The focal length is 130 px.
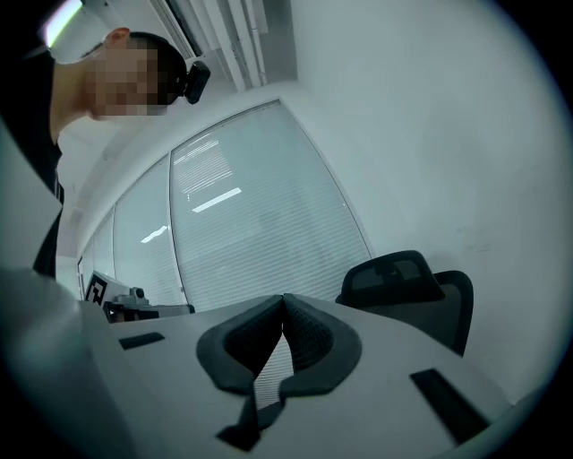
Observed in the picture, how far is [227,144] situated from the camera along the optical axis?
3.032 ft

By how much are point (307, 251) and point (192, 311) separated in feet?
1.957

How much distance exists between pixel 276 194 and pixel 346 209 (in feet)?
1.374

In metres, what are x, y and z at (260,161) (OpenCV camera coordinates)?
(-0.161, -0.436, 0.850)

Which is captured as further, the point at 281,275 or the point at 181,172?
the point at 181,172

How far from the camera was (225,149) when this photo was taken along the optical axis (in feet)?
3.002

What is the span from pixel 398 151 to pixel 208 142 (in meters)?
1.453

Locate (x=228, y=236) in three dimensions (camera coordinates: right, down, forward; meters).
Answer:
(-0.329, 0.056, 0.755)

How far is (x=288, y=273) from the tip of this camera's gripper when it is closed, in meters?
0.604

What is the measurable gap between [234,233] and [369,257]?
764 millimetres

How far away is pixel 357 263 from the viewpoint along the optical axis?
649mm

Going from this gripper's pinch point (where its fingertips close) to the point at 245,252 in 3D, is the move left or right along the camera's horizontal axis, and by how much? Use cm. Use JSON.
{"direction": "left", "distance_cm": 21.0}

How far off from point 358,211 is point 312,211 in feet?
0.852

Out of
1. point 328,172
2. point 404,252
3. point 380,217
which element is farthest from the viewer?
point 328,172

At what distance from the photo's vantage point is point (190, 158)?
948 millimetres

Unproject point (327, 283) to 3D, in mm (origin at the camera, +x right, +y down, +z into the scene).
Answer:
(217, 294, 647)

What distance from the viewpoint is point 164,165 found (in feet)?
3.210

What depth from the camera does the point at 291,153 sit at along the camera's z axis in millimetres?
843

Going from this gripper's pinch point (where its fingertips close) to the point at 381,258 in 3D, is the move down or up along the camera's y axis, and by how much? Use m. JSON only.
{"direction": "down", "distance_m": 0.065}

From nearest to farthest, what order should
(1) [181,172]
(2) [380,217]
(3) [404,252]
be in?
(3) [404,252], (2) [380,217], (1) [181,172]

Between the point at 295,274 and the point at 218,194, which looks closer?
the point at 295,274

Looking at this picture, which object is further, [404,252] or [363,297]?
[363,297]

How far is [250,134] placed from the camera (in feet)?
3.043

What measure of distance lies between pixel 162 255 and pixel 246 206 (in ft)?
2.430

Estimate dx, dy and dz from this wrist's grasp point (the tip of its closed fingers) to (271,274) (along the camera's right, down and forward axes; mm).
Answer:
(-63, 200, 579)

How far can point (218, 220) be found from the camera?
0.784m

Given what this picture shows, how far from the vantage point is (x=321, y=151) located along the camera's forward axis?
0.799 metres
